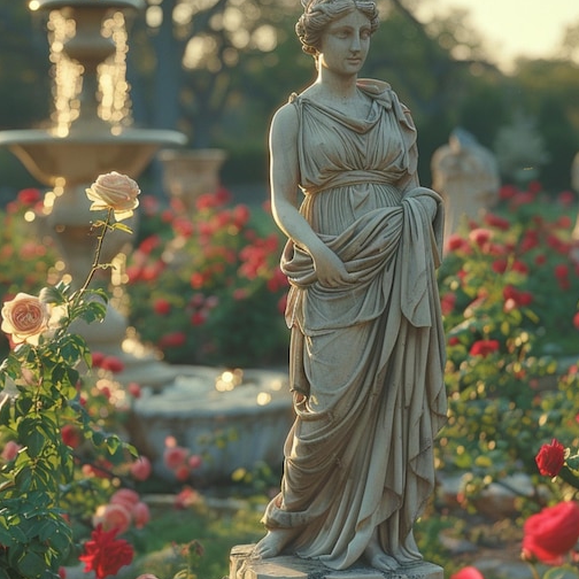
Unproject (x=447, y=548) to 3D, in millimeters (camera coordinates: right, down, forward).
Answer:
(790, 1295, 6827)

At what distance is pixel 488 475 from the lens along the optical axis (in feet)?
20.6

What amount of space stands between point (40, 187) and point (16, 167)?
123cm

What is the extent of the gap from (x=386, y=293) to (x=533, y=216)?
928cm

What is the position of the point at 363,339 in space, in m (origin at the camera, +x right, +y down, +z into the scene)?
(0.23, 0.16, 4.26)

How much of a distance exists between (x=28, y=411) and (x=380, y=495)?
1150mm

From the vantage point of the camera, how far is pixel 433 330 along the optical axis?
4.34 meters

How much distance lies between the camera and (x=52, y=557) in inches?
162

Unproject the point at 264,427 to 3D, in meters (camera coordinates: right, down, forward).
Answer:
(-0.16, 0.89, 8.76)

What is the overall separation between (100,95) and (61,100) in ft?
2.83

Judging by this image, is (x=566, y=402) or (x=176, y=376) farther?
(x=176, y=376)

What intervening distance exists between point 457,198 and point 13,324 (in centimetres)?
1072

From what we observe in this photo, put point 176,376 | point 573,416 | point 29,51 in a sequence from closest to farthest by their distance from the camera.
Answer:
1. point 573,416
2. point 176,376
3. point 29,51

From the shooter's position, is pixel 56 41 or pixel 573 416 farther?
pixel 56 41

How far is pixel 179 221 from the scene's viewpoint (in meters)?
14.3

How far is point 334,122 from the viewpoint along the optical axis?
14.1ft

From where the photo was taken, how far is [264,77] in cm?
5003

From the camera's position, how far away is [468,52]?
56.0m

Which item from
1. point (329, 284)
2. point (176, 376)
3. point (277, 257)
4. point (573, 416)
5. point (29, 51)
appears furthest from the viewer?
point (29, 51)

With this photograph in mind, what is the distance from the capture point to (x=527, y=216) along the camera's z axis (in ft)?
48.2

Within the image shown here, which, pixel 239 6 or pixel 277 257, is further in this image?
pixel 239 6

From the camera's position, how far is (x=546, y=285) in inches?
476

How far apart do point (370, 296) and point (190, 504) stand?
3.69 metres
